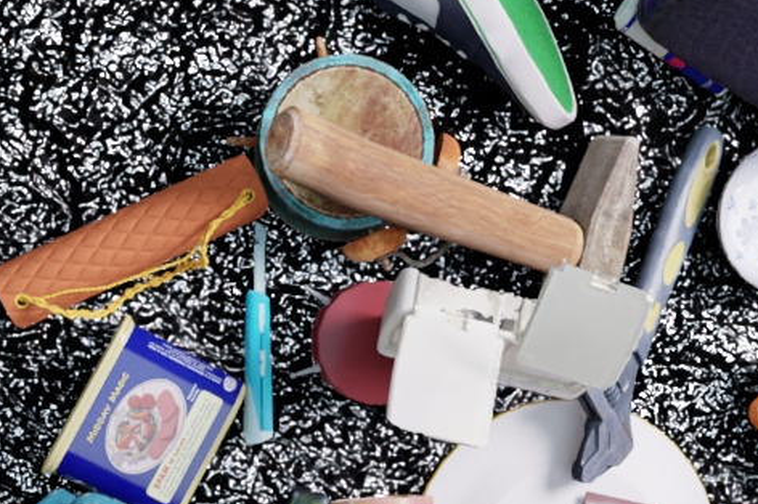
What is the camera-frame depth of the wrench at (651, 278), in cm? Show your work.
Opposite edges: (698, 129), (588, 482)
True size across the view ≈ 26.0 cm
Size in the image = √((698 − 588)² + (482 − 129)²) = 370 px
Focal length ≈ 1470 px
Depth = focal length × true size ÷ size in the image = 1470 × 26.0 ÷ 370 = 103.3 cm
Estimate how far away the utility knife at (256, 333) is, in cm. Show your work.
Opposite edges: (258, 222), (258, 444)
True size across the view ≈ 15.1 cm
Size in the image = 444 − 222 = 222 px
Depth = focal length × true size ÷ size in the image = 1470 × 15.1 ÷ 222 = 100.0 cm
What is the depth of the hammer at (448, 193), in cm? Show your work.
Opposite edges: (265, 160), (634, 193)
True size across the view ≈ 23.9 cm
Size in the image = √((634 − 265)² + (193 − 160)²) = 370 px
Depth = focal length × true size ÷ size in the image = 1470 × 23.9 ÷ 370 = 95.0 cm
